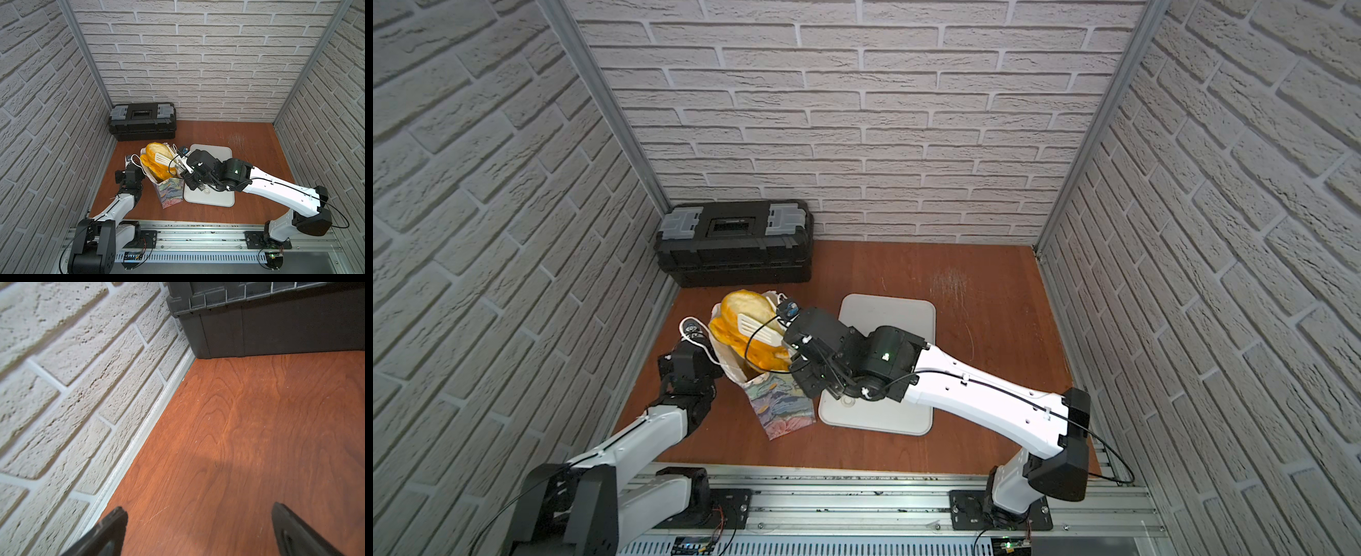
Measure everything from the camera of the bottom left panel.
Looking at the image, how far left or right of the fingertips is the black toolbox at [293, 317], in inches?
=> right 5.2 inches
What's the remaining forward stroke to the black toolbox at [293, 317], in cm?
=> 19.6 centimetres
